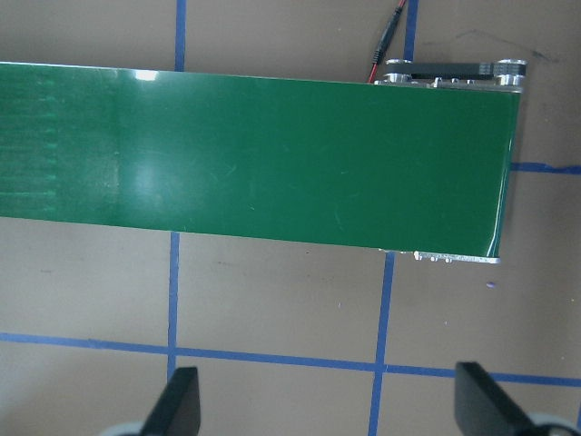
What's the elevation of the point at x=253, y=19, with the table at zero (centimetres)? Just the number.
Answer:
0.0
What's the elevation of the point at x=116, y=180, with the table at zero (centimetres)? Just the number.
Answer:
6.5
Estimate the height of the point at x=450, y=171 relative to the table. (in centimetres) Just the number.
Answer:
6.5
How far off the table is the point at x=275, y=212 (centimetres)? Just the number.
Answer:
6.7
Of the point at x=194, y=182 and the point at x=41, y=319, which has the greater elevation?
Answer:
point at x=194, y=182
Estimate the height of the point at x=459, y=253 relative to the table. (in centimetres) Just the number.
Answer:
6.6
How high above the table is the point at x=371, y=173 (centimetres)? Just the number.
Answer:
6.6
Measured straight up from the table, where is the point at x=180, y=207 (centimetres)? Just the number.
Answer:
6.6
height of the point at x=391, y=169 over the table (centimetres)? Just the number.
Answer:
6.6
